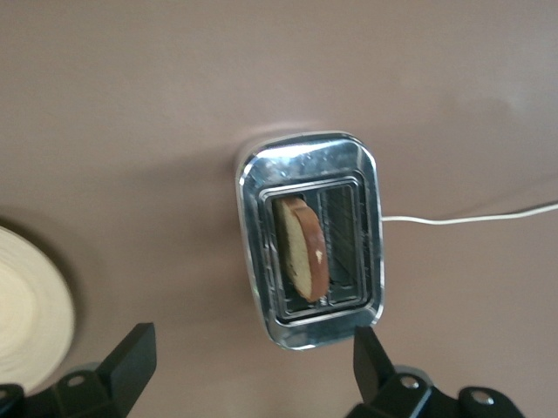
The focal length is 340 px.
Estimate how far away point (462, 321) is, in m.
0.655
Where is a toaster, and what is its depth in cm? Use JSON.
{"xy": [309, 157], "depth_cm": 35.1}
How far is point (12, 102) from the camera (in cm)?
45.8
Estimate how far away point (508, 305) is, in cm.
66.3
